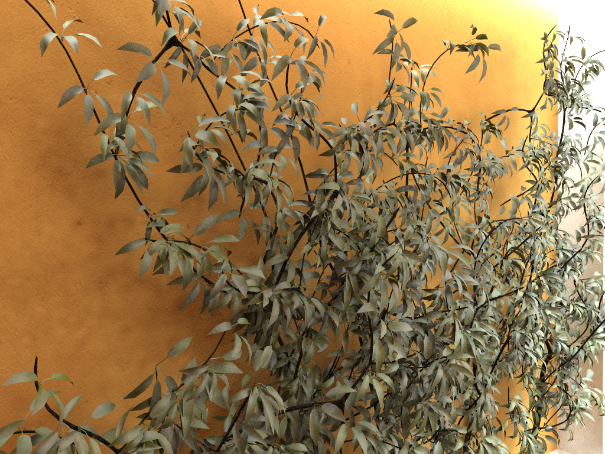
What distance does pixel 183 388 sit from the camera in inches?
62.4

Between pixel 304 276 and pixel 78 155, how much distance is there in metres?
0.70

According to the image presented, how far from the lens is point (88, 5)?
4.59 ft

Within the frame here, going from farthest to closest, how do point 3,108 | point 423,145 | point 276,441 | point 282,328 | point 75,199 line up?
point 423,145 > point 276,441 > point 282,328 > point 75,199 > point 3,108

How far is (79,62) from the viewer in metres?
1.39

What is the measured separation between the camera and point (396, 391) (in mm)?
1754

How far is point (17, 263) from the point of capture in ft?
4.27

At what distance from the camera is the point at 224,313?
5.48 feet

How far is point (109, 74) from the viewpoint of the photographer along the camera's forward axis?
1.30 meters

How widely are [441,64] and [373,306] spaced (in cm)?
144

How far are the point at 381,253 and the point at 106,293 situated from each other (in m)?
0.79

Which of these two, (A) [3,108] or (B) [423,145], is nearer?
(A) [3,108]

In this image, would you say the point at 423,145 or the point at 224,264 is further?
the point at 423,145

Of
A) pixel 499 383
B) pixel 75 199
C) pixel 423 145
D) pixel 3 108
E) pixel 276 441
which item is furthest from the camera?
pixel 499 383

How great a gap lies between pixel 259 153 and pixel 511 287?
1.54 metres

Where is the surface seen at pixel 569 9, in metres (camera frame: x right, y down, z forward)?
(1.52, -1.23, 2.98)

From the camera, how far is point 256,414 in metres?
1.15

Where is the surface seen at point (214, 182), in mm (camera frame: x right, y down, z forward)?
(-222, -112, 1317)

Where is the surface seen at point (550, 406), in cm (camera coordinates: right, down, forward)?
(143, 103, 302)

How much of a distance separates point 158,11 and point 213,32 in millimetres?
420

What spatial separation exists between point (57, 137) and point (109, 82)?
0.69 ft

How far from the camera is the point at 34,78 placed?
1.32m
